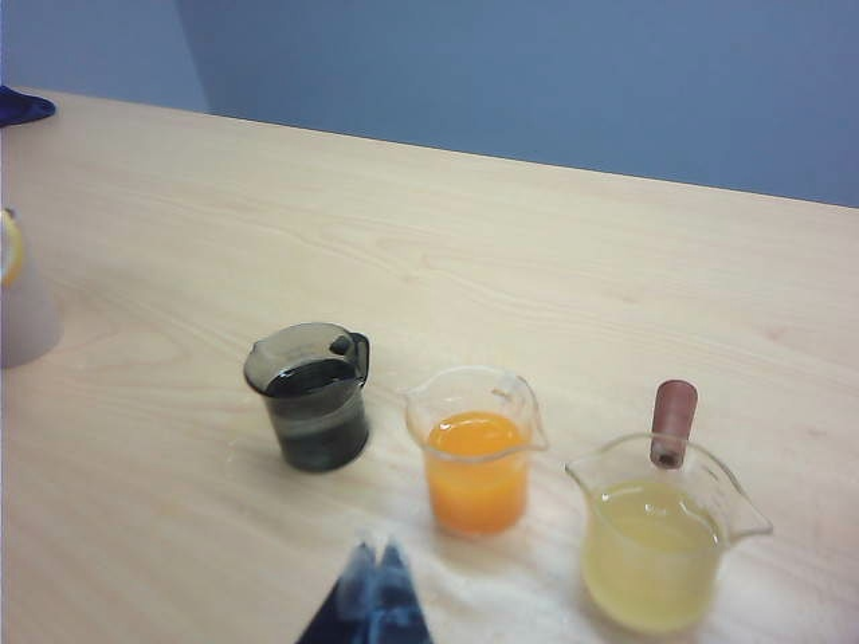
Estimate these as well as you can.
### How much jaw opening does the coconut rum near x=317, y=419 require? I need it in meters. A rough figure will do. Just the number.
0.05

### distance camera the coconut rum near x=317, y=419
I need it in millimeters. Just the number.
309

